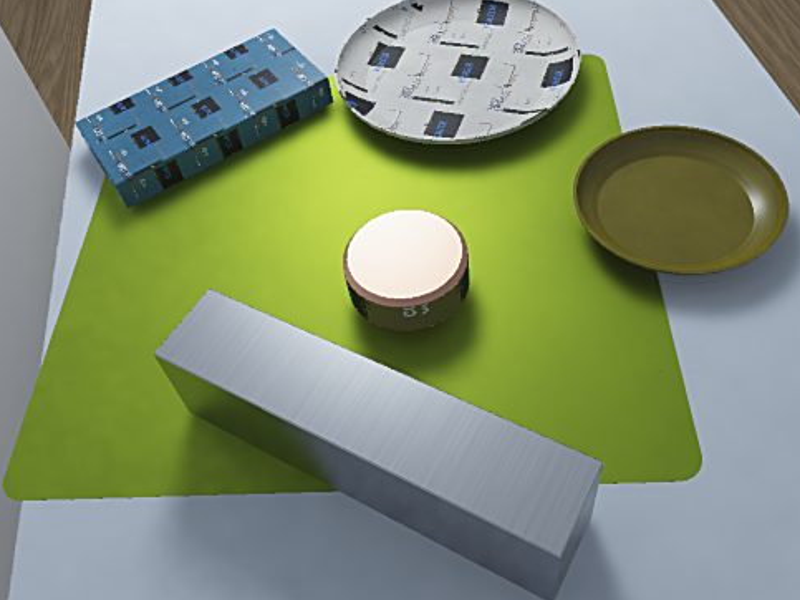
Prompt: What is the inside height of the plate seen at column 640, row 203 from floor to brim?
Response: 1.5 centimeters

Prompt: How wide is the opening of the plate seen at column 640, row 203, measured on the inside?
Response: 13.8 centimeters

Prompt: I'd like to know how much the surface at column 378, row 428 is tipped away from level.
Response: 0 deg

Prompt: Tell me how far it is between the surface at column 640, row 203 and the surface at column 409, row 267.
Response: 18.2 centimeters

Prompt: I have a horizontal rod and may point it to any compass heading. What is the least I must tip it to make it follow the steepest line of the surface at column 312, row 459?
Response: 90 deg

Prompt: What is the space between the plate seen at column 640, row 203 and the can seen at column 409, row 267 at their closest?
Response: 8.3 centimeters

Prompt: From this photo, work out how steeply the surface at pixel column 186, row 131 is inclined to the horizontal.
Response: 0 deg

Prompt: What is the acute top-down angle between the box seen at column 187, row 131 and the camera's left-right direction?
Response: 34 deg

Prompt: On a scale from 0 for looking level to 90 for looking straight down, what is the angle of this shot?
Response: 53 deg

